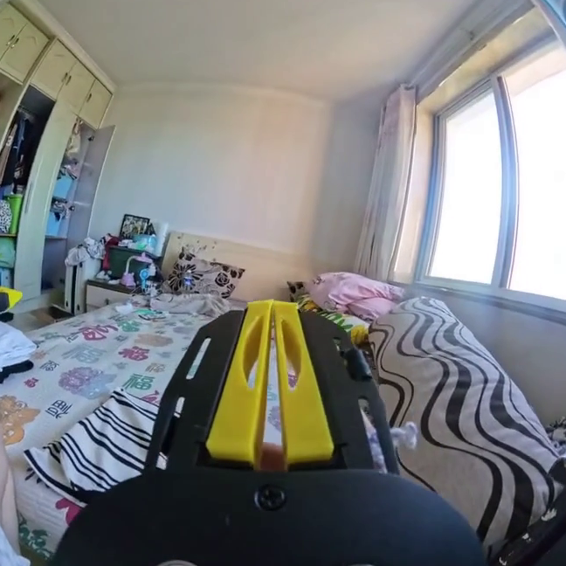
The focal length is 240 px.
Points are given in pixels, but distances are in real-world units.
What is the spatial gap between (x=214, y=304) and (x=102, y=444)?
1598 millimetres

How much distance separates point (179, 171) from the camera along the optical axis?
8.334 feet

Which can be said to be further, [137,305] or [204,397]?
[137,305]

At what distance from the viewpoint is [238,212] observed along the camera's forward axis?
2.613 meters

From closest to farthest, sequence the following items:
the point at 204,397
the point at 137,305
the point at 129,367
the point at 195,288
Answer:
the point at 204,397
the point at 129,367
the point at 137,305
the point at 195,288

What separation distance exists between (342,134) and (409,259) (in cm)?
163.7

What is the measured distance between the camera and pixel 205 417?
0.062 metres

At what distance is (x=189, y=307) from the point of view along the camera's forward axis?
6.205ft

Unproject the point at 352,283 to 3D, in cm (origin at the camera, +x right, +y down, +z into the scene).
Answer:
(50.1, -0.3, 173.3)

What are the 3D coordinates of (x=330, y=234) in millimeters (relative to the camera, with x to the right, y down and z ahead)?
(522, -537, 2656)

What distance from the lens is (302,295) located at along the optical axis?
2221 millimetres

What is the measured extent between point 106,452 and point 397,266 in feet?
7.699

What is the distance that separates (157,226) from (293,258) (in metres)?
1.580

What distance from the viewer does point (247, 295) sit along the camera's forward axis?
8.470 ft

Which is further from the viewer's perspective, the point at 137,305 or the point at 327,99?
the point at 327,99

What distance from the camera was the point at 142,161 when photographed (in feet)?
8.195

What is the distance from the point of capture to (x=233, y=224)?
262.0cm

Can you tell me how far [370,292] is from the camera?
170.7 centimetres

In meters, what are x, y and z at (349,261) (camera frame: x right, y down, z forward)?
(0.744, -0.246, 2.684)

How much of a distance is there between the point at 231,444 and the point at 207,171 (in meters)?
2.942

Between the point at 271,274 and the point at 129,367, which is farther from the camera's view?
the point at 271,274

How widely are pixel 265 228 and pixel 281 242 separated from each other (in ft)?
0.772

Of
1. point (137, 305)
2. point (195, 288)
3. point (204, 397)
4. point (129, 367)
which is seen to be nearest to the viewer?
point (204, 397)
